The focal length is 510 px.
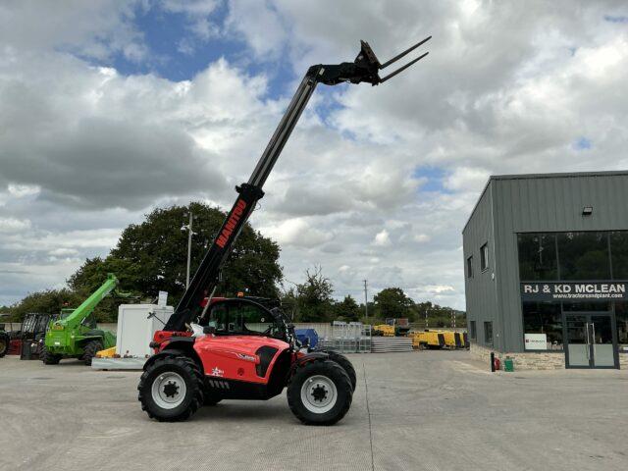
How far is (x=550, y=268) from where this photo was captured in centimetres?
2023

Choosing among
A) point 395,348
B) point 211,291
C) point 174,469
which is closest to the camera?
point 174,469

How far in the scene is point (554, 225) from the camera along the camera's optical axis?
20.3m

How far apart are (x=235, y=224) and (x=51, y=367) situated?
14.9m

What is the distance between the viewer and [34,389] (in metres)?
13.5

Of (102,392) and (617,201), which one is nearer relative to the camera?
(102,392)

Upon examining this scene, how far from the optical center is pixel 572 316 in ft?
65.5

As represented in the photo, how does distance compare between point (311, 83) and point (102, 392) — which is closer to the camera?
point (311, 83)

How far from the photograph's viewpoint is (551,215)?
20.4 metres

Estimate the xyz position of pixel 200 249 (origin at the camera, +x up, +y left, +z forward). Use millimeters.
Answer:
(-1363, 10859, 48562)

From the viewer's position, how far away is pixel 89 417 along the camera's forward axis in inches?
372

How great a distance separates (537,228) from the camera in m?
20.4

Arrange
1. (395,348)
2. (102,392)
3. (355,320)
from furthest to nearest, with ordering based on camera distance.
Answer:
(355,320) > (395,348) > (102,392)

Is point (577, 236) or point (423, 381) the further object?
point (577, 236)

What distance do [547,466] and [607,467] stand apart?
78 cm

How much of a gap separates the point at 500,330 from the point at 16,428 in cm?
1696

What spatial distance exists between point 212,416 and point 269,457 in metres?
3.20

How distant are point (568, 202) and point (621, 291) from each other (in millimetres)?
4004

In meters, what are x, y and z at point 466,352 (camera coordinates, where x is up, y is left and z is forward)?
(-8.05, -10.48, 34.81)

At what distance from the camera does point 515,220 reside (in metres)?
20.6

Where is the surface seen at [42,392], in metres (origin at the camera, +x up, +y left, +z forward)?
(-3.96, 6.82, 12.73)

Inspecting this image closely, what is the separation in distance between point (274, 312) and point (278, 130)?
12.0 feet

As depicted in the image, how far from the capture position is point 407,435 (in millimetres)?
8039
